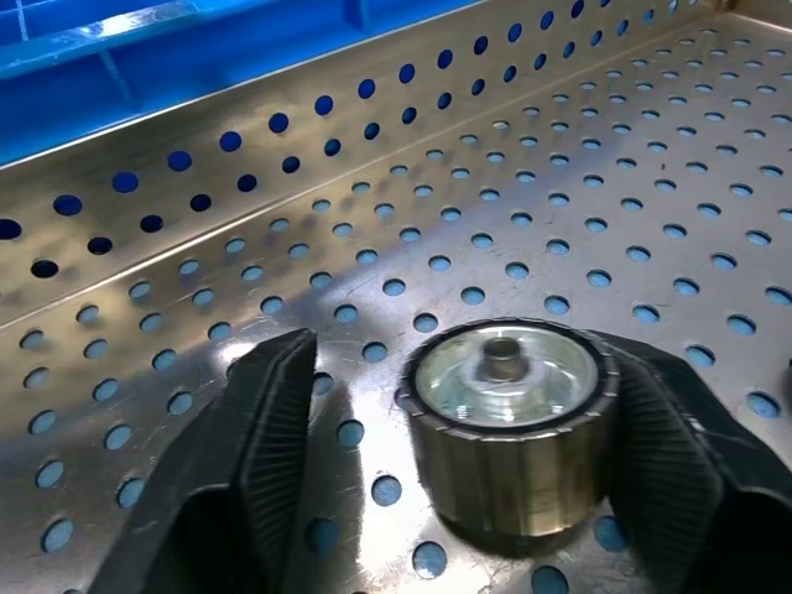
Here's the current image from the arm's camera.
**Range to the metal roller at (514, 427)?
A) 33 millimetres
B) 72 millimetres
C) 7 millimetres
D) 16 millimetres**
B

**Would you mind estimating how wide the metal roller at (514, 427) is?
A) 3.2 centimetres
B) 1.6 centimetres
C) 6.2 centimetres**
A

